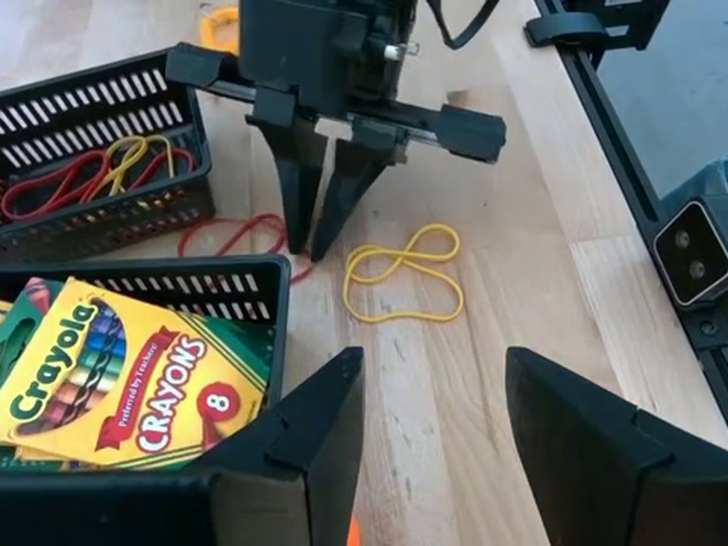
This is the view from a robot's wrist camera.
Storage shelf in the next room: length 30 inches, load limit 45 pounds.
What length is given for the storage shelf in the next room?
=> The storage shelf is listed as 30 inches long.
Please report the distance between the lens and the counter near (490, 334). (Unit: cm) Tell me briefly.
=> 25.7 centimetres, roughly.
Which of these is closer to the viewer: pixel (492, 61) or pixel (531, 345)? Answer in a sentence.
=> I'd say pixel (531, 345).
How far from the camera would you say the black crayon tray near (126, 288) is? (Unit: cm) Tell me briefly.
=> Somewhere near 24.5 centimetres.
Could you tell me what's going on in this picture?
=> Black robot grippers are positioned over a light wooden surface with red and yellow rubber bands and black baskets, one of which holds boxes of Crayola crayons.
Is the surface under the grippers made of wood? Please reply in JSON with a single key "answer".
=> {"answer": "yes"}
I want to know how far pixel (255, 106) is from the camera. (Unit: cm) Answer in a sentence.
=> Pixel (255, 106) sits about 26.1 centimetres away.
